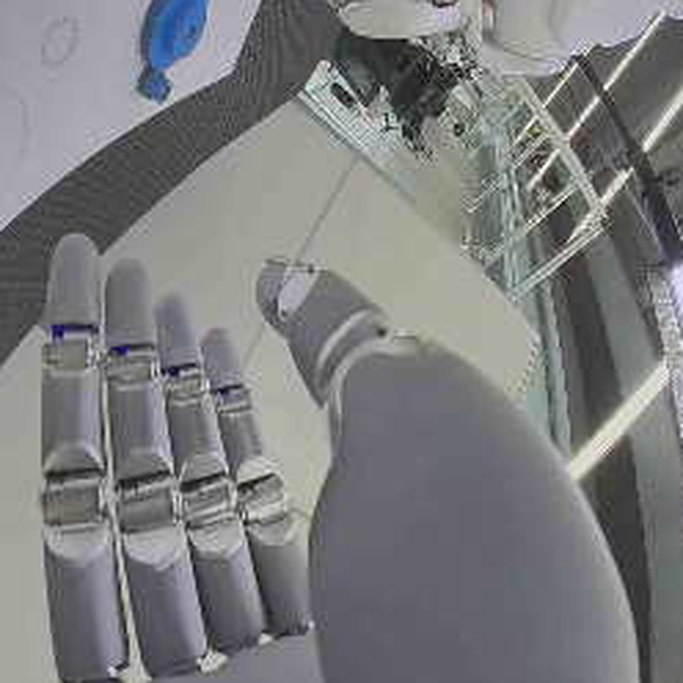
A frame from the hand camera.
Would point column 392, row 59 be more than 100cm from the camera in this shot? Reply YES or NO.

YES

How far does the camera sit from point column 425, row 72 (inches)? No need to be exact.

76in

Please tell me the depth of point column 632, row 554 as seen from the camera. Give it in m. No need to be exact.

1.79m

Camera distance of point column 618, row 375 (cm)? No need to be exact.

230cm

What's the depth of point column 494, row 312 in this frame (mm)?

1468mm

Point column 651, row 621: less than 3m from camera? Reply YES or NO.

YES

